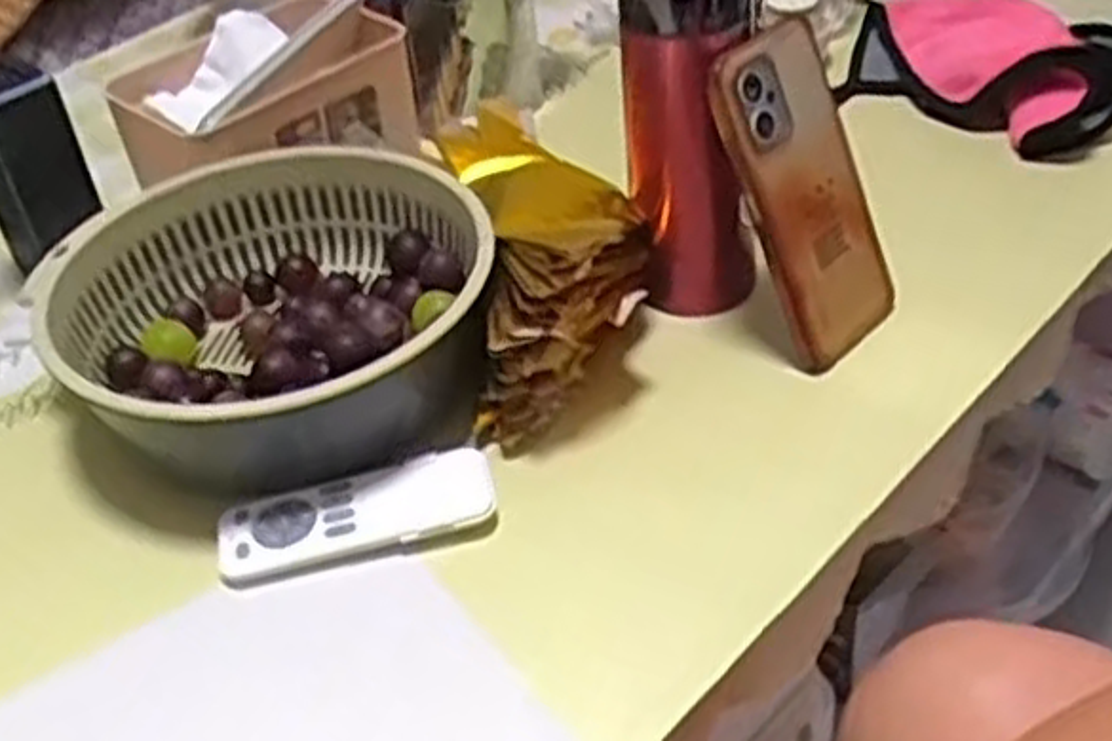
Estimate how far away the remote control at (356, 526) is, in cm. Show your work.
Edges: (218, 551), (494, 480)
Actual size across the view ~ 13.1 cm
Size in pixels = sqrt((494 - 218)**2 + (551 - 480)**2) = 285 px
Focal length ~ 1240 px
Distance from the camera = focal length * actual size / size in pixels = 1240 * 13.1 / 285 = 57.0 cm
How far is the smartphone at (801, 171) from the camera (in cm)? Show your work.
Edges: (749, 38), (853, 347)
Actual size across the view ~ 16.2 cm
Size in pixels = sqrt((853 - 749)**2 + (347 - 38)**2) = 326 px
Distance from the camera = focal length * actual size / size in pixels = 1240 * 16.2 / 326 = 61.6 cm
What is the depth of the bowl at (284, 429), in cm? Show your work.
Edges: (32, 322), (480, 322)
Actual size across the view ~ 23.1 cm
Size in pixels = 480 - 32 = 448 px
Distance from the camera = focal length * actual size / size in pixels = 1240 * 23.1 / 448 = 63.9 cm
